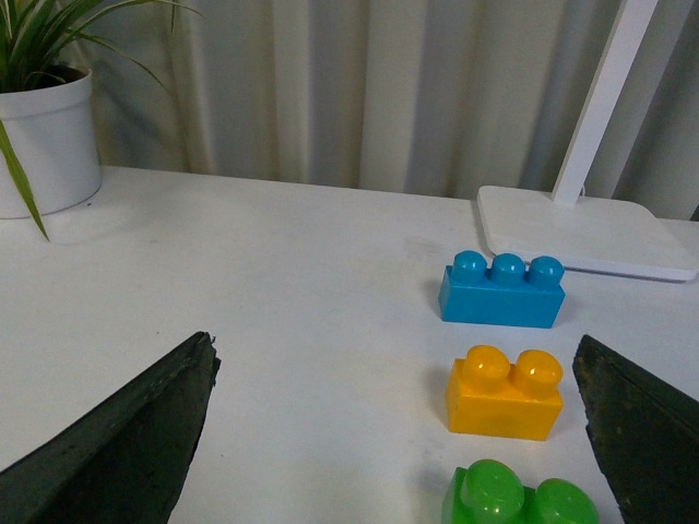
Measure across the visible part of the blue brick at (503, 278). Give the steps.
Actual size ≈ 6.3 cm
Endpoints: (500, 324), (505, 253)
Size in pixels = sqrt((505 - 500)^2 + (324 - 253)^2) = 71 px
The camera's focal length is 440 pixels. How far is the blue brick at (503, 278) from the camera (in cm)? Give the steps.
Distance = focal length * actual size / size in pixels = 440 * 6.3 / 71 = 39.0 cm
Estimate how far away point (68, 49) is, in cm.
56.9
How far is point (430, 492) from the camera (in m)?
0.253
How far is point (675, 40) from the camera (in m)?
0.509
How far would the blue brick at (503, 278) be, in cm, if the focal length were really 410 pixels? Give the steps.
Distance = focal length * actual size / size in pixels = 410 * 6.3 / 71 = 36.4 cm
